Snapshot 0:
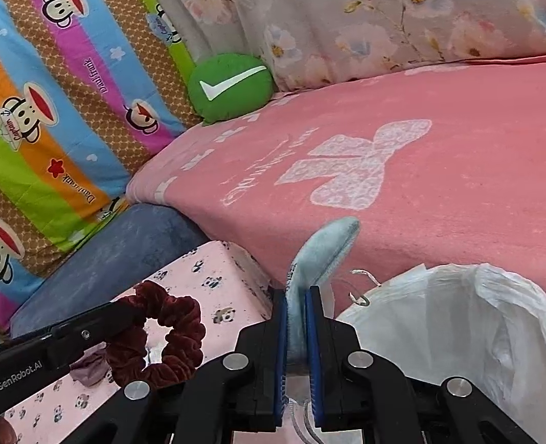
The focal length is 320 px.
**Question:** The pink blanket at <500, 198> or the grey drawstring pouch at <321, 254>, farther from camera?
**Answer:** The pink blanket.

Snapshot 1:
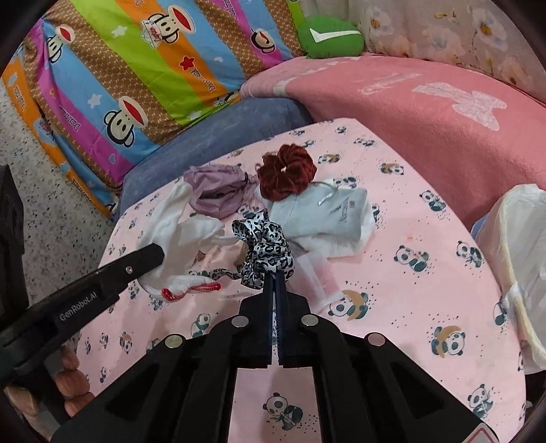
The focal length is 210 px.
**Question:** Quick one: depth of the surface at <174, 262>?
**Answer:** 6.2 inches.

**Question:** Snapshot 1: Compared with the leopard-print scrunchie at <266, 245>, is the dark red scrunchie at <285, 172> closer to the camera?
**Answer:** No.

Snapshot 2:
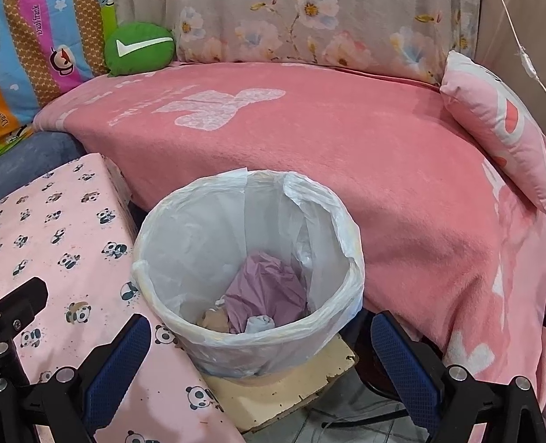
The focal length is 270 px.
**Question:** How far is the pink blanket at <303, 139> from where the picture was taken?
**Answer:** 16.0 inches.

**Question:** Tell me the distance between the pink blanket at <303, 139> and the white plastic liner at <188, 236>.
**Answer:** 8.8 inches.

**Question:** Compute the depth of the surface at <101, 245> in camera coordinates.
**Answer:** 11.5 inches.

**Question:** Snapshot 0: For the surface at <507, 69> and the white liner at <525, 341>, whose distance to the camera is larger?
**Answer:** The surface at <507, 69>.

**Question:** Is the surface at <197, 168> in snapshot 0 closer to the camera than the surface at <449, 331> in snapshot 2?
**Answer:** No.

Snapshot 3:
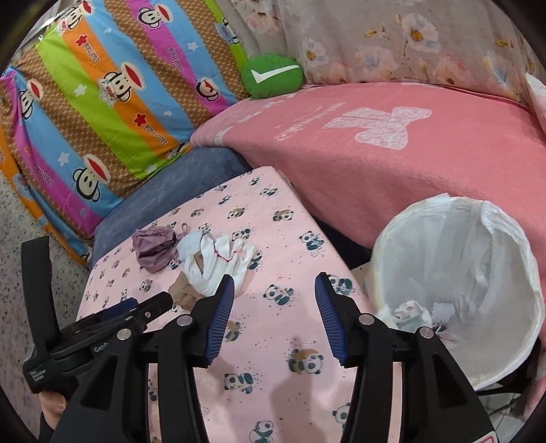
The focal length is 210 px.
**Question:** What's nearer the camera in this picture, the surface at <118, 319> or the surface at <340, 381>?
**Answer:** The surface at <118, 319>.

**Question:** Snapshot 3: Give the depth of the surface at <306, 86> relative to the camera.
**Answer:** 38.9 inches.

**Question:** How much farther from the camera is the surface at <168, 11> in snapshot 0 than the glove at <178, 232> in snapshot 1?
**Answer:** 35.6 inches.

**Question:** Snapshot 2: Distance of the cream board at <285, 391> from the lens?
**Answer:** 15.0 inches.

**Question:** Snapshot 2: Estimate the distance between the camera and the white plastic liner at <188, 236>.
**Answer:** 14.8 inches.

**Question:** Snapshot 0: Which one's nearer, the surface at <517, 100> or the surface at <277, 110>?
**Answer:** The surface at <517, 100>.

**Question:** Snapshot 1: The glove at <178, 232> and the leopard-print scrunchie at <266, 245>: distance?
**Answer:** 3.0 inches.

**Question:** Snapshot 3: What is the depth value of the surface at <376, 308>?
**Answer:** 6.9 inches.

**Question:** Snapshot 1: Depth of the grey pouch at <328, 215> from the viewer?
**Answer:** 7.3 inches.

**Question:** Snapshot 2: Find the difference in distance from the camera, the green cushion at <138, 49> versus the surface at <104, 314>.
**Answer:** 29.3 inches.

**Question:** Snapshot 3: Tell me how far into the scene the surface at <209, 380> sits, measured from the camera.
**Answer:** 7.4 inches.

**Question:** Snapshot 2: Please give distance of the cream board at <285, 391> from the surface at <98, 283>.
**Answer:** 12.9 inches.

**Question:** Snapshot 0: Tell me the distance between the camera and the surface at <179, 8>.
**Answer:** 41.6 inches.

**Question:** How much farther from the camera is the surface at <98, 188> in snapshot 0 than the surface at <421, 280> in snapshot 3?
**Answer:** 27.8 inches.

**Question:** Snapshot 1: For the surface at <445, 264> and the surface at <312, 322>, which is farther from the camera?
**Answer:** The surface at <445, 264>.

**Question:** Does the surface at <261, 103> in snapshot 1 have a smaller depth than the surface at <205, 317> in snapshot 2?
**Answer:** No.

